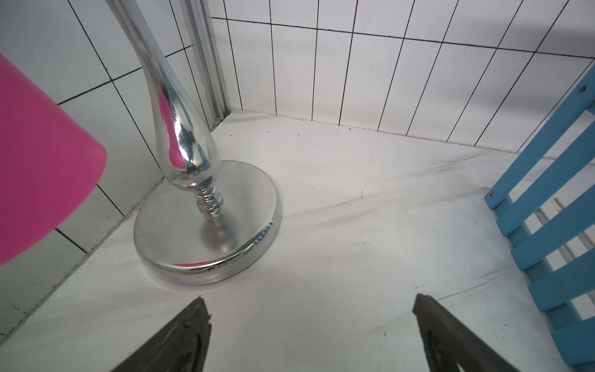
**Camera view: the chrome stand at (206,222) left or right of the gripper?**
left

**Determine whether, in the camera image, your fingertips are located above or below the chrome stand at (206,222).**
Below.

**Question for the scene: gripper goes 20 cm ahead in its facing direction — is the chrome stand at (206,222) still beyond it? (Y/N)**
N.

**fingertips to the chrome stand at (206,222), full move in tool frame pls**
Left by 10.1 cm, down by 3.6 cm and forward by 10.9 cm.

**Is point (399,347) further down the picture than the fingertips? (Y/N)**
Y.

